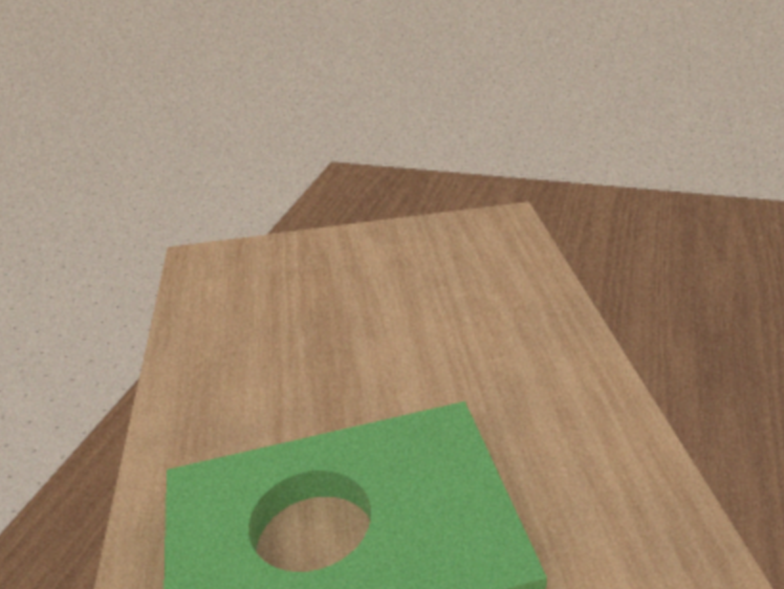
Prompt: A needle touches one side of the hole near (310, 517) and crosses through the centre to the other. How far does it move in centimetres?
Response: 5.1

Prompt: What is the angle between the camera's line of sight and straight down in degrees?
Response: 55

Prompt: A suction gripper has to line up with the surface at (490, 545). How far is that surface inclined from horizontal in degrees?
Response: 0

